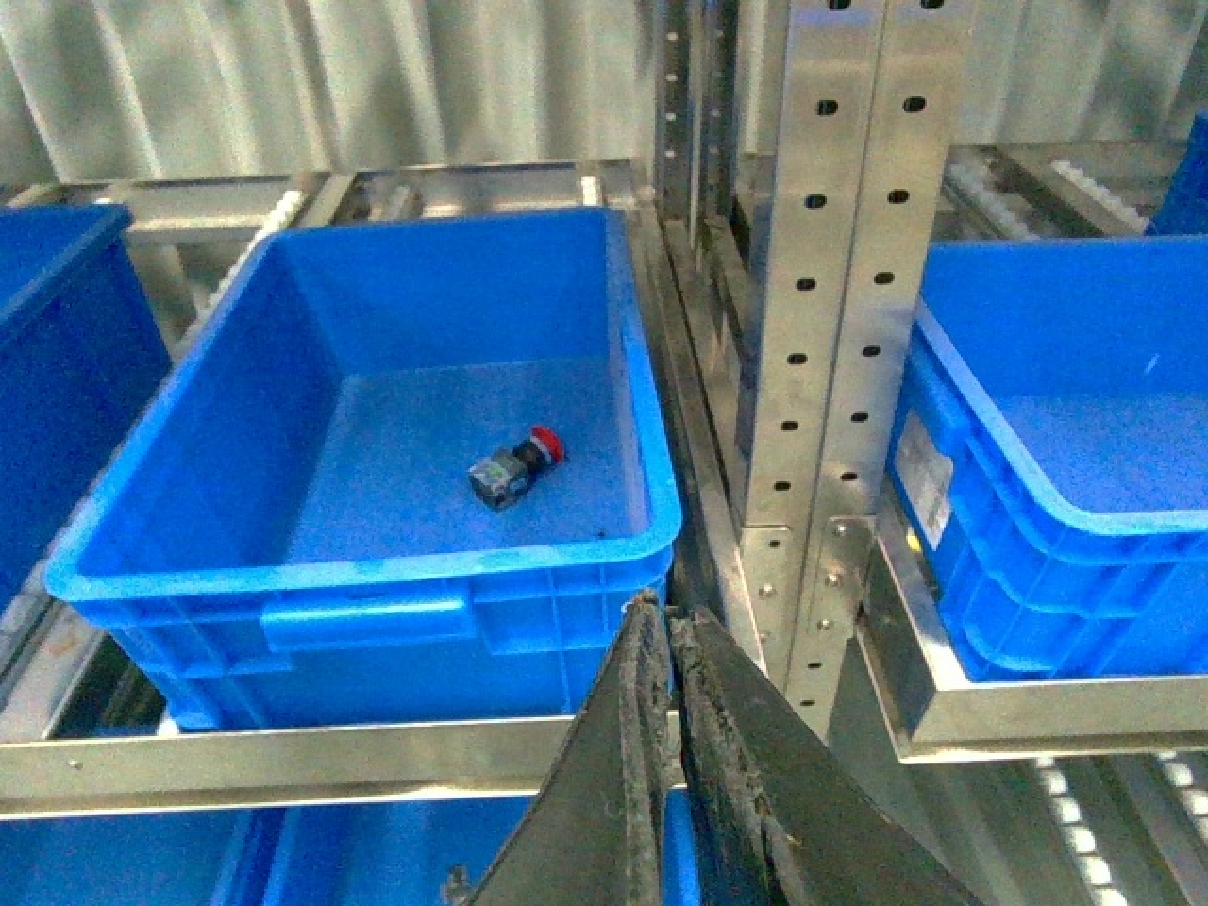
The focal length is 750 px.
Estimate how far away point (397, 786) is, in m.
0.504
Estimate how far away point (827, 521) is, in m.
0.557
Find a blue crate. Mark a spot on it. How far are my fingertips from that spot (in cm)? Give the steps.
Where the fingertips would meet: at (663, 631), depth ≈ 10.0 cm
Blue crate: at (287, 546), depth ≈ 61.3 cm
Forward = object depth - fingertip depth = 61.3 - 10.0 = 51.3 cm
Right of the fingertips ≈ -26.7 cm
Down from the fingertips ≈ 4.6 cm
Total distance = sqrt(forward^2 + right^2 + down^2) = sqrt(51.3^2 + (-26.7)^2 + 4.6^2) = 58.0 cm
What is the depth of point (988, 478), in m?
0.456
